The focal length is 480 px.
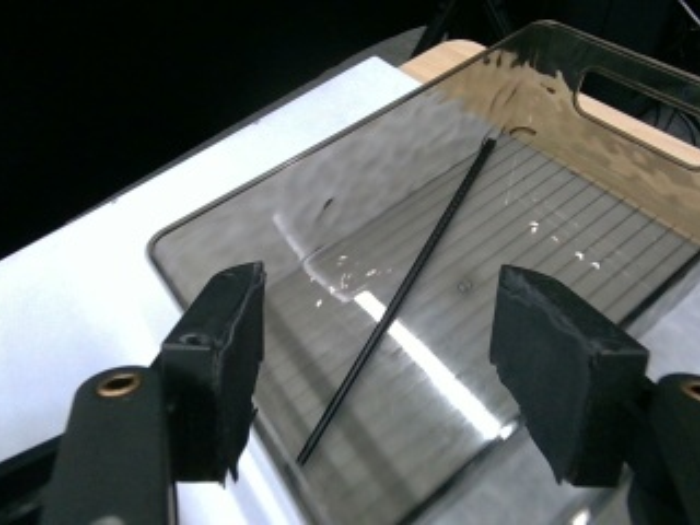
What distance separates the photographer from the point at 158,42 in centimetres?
61.1

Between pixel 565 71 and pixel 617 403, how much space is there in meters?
0.273

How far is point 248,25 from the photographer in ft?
2.252

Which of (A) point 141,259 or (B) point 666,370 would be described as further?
(A) point 141,259

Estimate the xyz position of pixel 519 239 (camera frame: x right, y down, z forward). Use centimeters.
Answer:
(9.9, -1.3, 28.2)

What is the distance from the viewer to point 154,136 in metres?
0.678

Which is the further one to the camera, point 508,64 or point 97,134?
point 97,134

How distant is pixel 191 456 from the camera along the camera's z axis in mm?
72

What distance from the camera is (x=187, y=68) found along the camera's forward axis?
65.8 cm

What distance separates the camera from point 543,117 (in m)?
0.322

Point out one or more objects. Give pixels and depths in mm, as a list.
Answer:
- black chopstick [401, 294]: 266 mm

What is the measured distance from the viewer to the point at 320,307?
10.68 inches

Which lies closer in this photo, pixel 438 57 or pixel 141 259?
pixel 141 259

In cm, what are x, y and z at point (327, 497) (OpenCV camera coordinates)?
(-1.0, 10.5, 21.2)

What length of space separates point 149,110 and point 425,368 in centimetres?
58.5

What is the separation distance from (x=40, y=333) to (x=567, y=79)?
1.169 feet

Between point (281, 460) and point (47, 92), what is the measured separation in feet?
1.922

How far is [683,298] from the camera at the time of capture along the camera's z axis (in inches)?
9.47
